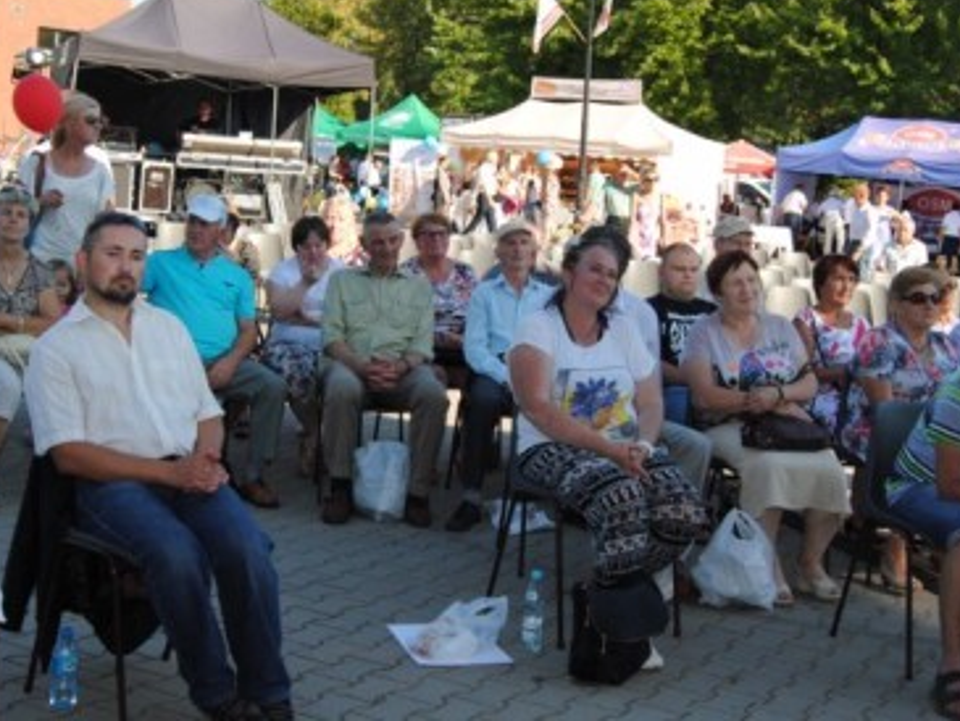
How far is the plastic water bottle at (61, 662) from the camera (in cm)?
392.8
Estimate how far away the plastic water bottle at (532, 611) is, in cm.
466.4
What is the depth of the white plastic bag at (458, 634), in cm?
458.2
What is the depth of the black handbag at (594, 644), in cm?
436.7
